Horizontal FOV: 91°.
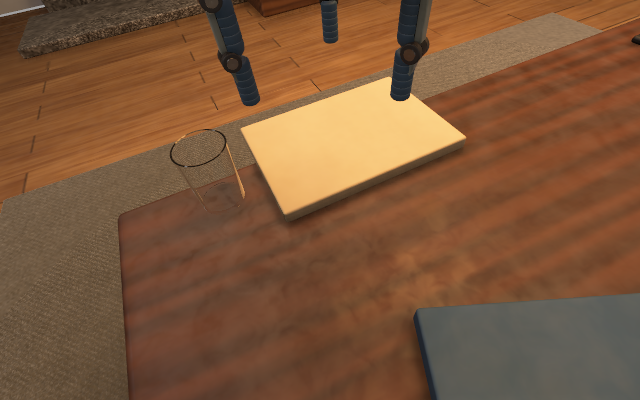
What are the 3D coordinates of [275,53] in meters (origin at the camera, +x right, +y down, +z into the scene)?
(-0.235, -0.773, 1.658)

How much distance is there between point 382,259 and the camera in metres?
0.38

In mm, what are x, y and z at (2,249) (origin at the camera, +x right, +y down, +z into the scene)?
(-971, 151, 961)

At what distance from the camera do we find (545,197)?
418 millimetres

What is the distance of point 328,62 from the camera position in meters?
1.55

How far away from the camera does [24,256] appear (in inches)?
36.89

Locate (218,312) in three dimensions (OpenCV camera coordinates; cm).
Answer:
(-11.5, 12.7, 35.6)

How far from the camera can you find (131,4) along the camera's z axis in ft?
7.08

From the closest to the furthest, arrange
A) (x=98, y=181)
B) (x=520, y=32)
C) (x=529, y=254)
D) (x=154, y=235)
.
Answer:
(x=529, y=254), (x=154, y=235), (x=98, y=181), (x=520, y=32)

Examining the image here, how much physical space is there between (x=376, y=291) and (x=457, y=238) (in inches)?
4.93

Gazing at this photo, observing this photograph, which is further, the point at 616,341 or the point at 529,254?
the point at 529,254

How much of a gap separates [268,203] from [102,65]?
6.130ft

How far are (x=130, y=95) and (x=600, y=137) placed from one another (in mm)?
1738

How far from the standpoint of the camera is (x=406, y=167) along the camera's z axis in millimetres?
457

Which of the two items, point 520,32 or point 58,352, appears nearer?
point 58,352

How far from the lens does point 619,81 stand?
56.3 cm

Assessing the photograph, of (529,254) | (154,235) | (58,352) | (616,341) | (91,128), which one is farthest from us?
(91,128)

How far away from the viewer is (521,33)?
153.9 centimetres

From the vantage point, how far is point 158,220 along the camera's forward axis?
448mm

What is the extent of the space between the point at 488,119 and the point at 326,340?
0.44m

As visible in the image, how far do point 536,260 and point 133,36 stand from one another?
2.39 meters

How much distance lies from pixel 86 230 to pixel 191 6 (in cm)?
173.0

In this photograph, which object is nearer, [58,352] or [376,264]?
[376,264]
